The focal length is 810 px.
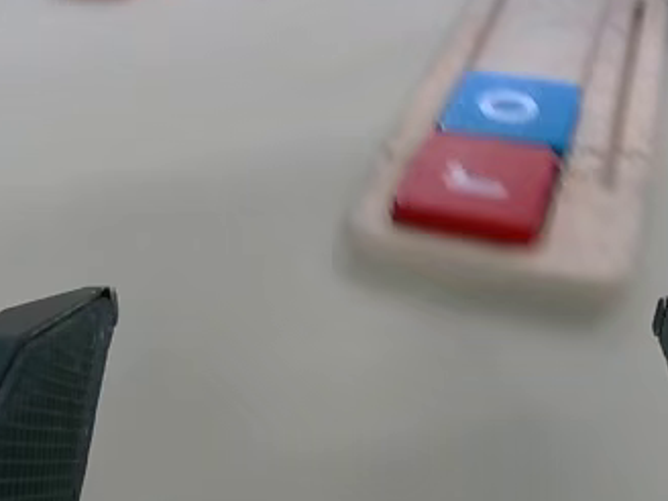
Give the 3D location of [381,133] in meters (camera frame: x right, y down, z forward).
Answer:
(0.012, -0.029, 0.198)

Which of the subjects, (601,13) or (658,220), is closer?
(658,220)

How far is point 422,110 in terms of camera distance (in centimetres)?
19.2

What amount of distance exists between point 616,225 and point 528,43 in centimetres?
8.1

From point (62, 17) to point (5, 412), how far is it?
222mm

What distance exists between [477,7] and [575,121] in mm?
70

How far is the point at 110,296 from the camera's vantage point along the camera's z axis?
0.324 feet

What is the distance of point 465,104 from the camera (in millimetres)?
186

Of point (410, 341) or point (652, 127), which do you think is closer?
point (410, 341)

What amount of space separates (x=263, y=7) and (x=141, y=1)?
0.043 metres

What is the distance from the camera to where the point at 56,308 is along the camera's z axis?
8.7 centimetres

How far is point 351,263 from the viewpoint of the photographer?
6.43 inches

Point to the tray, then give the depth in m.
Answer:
(609, 127), 0.183 m

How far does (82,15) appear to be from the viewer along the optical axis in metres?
0.261

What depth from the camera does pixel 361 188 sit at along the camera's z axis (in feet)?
0.600

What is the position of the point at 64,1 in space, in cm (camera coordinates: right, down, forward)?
(-9.1, -8.4, 27.1)

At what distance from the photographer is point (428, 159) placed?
0.557ft

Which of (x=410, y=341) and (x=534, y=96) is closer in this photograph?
(x=410, y=341)
